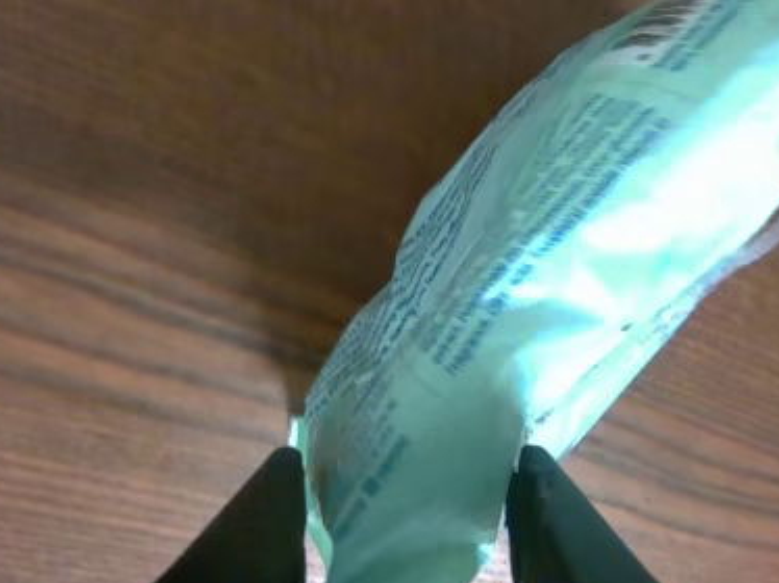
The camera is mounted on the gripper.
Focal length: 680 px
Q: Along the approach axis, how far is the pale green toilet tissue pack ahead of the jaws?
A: 0.8 cm.
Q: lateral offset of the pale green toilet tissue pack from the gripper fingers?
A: 2.6 cm to the right.
